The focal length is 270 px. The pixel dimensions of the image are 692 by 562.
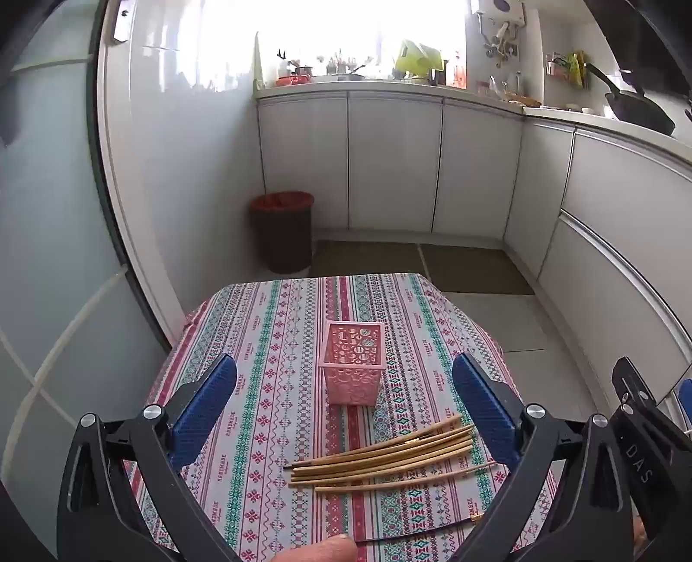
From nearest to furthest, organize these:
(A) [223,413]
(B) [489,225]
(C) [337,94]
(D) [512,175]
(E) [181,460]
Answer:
(E) [181,460] < (A) [223,413] < (C) [337,94] < (D) [512,175] < (B) [489,225]

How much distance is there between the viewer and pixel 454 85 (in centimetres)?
120.7

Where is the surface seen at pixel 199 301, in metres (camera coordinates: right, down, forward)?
(-0.443, 0.058, 0.717)

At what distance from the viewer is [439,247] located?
1266 millimetres

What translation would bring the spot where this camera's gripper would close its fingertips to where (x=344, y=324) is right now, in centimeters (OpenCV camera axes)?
(-0.2, 2.1, 21.8)

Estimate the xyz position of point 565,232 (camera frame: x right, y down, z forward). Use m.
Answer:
(0.777, -0.178, 0.698)

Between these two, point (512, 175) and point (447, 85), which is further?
point (447, 85)

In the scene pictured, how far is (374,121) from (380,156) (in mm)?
159

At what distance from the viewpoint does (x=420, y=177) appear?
3.564ft

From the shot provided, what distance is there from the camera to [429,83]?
3.704 feet

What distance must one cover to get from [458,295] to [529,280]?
15.52 inches

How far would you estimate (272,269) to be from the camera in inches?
44.33

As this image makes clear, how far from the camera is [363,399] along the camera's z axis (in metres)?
0.339

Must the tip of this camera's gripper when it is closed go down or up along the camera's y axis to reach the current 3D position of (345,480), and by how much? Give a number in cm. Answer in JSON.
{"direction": "down", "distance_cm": 20.2}

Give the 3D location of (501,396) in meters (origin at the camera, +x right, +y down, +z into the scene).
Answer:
(0.053, 0.039, 0.074)

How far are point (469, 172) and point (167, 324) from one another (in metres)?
1.233

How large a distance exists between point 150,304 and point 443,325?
548 mm

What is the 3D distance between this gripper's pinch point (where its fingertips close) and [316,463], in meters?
0.237

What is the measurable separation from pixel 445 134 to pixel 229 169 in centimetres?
88.2

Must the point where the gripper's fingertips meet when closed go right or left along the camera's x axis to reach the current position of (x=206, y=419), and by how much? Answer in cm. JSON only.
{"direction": "left", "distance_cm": 5.0}

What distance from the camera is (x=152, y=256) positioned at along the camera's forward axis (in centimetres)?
38.8

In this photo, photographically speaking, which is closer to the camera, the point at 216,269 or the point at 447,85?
the point at 216,269

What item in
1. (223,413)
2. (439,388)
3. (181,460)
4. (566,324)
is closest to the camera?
(181,460)

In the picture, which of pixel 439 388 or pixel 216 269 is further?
pixel 216 269

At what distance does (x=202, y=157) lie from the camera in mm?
653

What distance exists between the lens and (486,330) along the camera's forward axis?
31.95 inches

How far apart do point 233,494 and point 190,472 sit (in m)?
0.071
